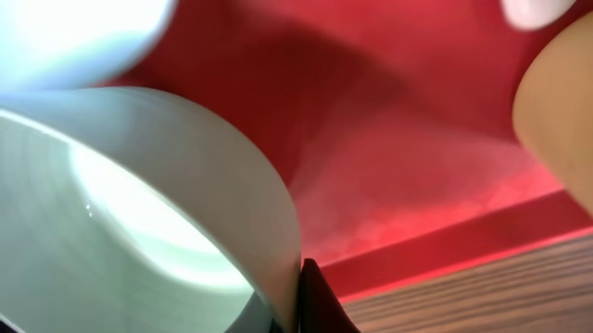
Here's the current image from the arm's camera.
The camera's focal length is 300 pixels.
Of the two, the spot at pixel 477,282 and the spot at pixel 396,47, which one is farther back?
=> spot at pixel 477,282
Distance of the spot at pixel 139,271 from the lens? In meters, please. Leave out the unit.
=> 0.130
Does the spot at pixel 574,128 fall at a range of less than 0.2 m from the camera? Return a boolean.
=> True
